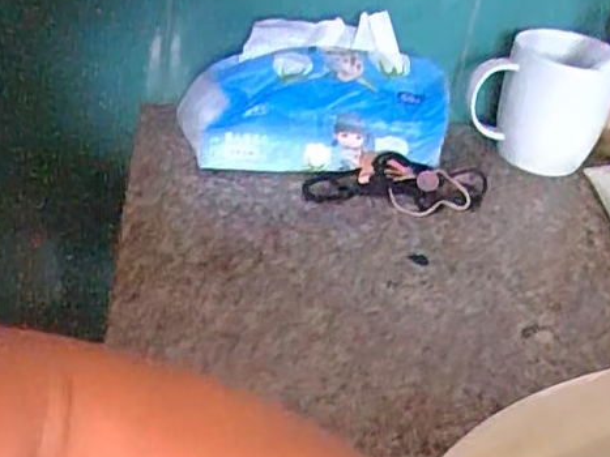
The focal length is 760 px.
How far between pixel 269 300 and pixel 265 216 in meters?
0.087

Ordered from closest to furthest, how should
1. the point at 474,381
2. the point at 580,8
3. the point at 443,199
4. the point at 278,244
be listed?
the point at 474,381
the point at 278,244
the point at 443,199
the point at 580,8

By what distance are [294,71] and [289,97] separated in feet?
0.064

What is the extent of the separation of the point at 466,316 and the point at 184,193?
211 mm

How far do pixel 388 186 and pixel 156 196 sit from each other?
16.6 cm

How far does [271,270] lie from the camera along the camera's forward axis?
463mm

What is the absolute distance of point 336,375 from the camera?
1.296 feet

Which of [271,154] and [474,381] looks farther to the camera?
[271,154]

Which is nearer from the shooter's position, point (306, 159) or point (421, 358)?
point (421, 358)

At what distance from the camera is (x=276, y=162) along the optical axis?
552 mm

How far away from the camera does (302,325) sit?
1.396 ft

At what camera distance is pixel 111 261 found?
444mm

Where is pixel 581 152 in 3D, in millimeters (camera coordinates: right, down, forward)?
(223, -61, 604)

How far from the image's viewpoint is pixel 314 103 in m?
0.545

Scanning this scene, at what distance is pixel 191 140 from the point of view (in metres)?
0.554

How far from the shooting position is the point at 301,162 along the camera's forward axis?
1.809 ft

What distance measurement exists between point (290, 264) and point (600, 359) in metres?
0.189

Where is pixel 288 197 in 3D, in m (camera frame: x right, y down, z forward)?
(-0.012, -0.022, 0.531)

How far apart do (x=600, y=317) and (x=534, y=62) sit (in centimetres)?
19.9

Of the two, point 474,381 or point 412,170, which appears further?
point 412,170

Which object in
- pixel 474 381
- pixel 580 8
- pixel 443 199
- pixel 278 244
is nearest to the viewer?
pixel 474 381

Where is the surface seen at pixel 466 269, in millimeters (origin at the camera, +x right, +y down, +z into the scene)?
(104, 26, 485)

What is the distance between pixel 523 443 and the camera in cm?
36.0
